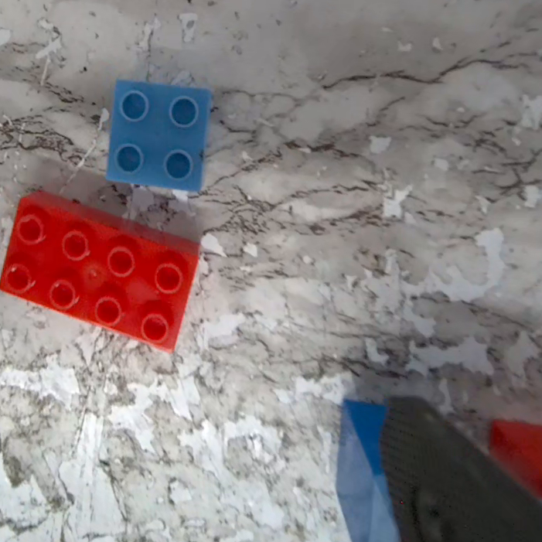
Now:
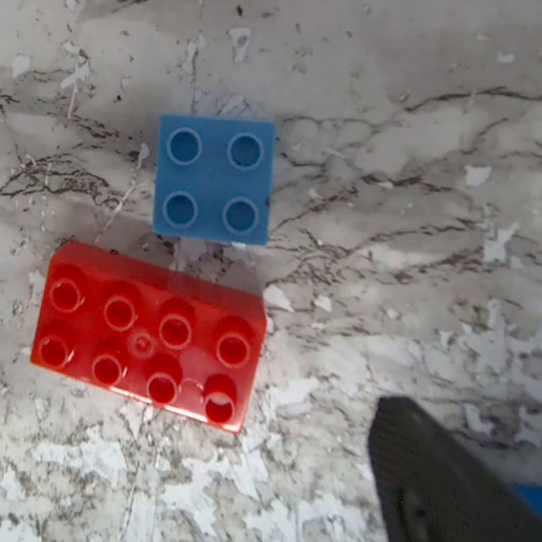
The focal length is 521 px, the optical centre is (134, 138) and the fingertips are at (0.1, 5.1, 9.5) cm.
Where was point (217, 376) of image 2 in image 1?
[155, 300]
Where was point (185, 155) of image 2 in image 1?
[134, 113]
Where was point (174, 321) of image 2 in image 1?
[120, 253]
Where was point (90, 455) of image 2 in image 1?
[48, 379]
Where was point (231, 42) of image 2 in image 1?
[181, 25]
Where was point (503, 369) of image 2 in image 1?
[397, 309]
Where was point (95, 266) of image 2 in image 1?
[57, 209]
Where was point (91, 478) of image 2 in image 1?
[48, 401]
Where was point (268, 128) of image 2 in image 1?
[204, 94]
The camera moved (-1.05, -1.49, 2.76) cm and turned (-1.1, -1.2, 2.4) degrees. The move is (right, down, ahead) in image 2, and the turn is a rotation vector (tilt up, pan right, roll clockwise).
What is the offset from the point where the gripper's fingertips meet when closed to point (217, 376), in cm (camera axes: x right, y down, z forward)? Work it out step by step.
In image 1: (155, 300)
Lens distortion: small
Corrected for the turn = (155, 300) rotated by (1.1, 1.2, -2.4) degrees = (172, 288)
Parallax in y = 288 − 376 = -88 px
Pixels from centre = 288 − 138 = 150 px
Depth = (focal length × move down − pixels from centre × move ahead) ÷ parallax = (521 × (-1.49) − 150 × 2.76) ÷ (-88) = (-776.29 − 414) ÷ (-88) = -1190.29 ÷ (-88) = 13.5 cm
Right of the camera ≈ 2.2 cm
Down from the camera ≈ 5.8 cm
From the fingertips = (right, down, depth) − fingertips = (2.2, 5.8, 13.5) − (0.1, 5.1, 9.5) = (2.1, 0.7, 4.0) cm
Would closing now pinch that exact spot? no
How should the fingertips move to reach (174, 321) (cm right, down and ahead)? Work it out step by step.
In image 1: (120, 253)
Lens distortion: small
Corrected for the turn = (120, 253) rotated by (1.1, 1.2, -2.4) degrees = (136, 243)
Parallax in y = 243 − 321 = -78 px
Pixels from centre = 243 − 138 = 105 px
Depth = (focal length × move down − pixels from centre × move ahead) ÷ parallax = (521 × (-1.49) − 105 × 2.76) ÷ (-78) = (-776.29 − 289.8) ÷ (-78) = -1066.09 ÷ (-78) = 13.7 cm
Right of the camera ≈ 1.0 cm
Down from the camera ≈ 4.5 cm
From the fingertips = (right, down, depth) − fingertips = (1.0, 4.5, 13.7) − (0.1, 5.1, 9.5) = (0.9, -0.6, 4.2) cm
Would closing now pinch that exact spot? no
